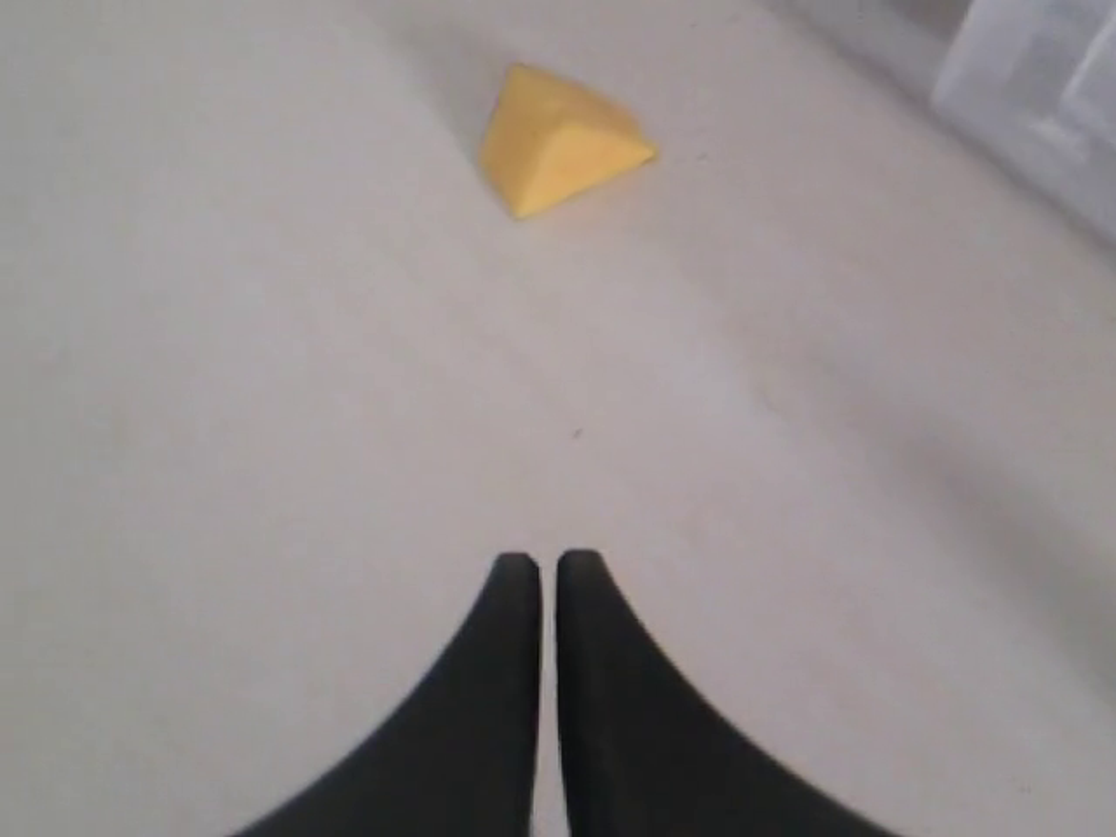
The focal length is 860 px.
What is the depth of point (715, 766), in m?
0.068
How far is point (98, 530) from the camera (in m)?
0.268
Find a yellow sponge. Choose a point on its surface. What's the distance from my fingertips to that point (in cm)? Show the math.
Where the fingertips would meet: at (551, 610), depth ≈ 12.0 cm
Yellow sponge: at (560, 140), depth ≈ 31.3 cm
Forward = object depth − fingertip depth = 31.3 − 12.0 = 19.3 cm
Right of the fingertips ≈ 0.2 cm
Down from the fingertips ≈ -12.0 cm
Distance = √(forward² + right² + down²) = √(19.3² + 0.2² + (-12.0)²) = 22.7 cm
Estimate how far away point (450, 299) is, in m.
0.316
